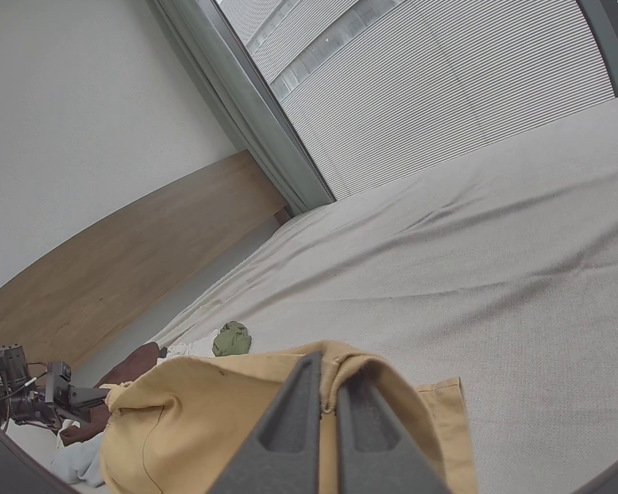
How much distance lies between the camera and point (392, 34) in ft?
2.287

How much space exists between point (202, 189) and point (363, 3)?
3.436 ft

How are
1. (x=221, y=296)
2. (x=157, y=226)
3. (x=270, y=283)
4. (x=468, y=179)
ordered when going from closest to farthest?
(x=468, y=179)
(x=270, y=283)
(x=221, y=296)
(x=157, y=226)

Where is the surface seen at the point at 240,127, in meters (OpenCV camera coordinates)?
(-0.362, -0.609, 1.186)

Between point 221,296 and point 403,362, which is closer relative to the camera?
point 403,362

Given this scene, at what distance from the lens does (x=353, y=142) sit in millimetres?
1045

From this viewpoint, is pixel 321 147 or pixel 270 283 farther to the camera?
pixel 321 147

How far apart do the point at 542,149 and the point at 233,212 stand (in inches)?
46.69

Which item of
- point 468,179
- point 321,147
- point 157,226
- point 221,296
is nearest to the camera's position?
point 468,179

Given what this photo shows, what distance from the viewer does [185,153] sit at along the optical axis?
1134mm

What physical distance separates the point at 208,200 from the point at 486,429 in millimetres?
1200

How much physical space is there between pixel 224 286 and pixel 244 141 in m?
0.785

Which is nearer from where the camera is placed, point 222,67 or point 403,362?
point 403,362

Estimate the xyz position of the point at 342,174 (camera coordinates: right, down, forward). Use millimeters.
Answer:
(161, -351, 1171)

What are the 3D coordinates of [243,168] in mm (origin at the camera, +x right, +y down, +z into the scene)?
(-349, -407, 1265)

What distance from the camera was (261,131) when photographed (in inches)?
44.95

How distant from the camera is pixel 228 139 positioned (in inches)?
51.69

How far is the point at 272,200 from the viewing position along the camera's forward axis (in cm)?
133.5

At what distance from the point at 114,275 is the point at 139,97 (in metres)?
0.875

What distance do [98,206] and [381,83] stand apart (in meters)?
1.241

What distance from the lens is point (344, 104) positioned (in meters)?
0.969

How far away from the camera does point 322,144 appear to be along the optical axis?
114.9 centimetres

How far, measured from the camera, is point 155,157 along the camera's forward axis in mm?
1032
